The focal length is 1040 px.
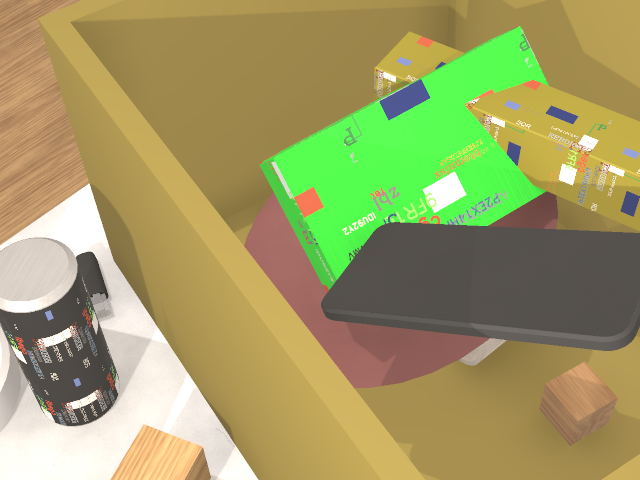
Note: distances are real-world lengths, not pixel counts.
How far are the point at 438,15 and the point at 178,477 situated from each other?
377 millimetres

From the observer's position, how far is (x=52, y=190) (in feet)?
5.931

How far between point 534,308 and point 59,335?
274mm

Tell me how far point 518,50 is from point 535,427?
9.20 inches

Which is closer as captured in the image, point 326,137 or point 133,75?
point 326,137

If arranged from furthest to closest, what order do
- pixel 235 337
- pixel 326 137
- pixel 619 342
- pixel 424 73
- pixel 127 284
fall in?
pixel 127 284 > pixel 424 73 > pixel 326 137 > pixel 235 337 > pixel 619 342

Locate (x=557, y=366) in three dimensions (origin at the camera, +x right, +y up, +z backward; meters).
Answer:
(0.155, -0.083, -0.677)

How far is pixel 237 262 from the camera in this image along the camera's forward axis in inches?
18.33

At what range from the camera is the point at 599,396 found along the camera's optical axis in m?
0.627

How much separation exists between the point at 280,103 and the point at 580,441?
300 mm

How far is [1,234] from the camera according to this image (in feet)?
5.735

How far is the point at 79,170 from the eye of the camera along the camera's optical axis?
6.023 ft

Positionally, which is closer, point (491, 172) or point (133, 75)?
point (491, 172)

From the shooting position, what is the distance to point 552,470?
2.068 ft

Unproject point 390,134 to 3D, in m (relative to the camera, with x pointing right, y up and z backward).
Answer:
(0.039, 0.059, -0.575)

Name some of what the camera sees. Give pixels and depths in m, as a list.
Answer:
- plug (94, 283): 0.724 m
- phone (495, 284): 0.493 m

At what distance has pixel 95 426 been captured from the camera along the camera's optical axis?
0.666 m

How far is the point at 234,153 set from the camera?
72.8 cm
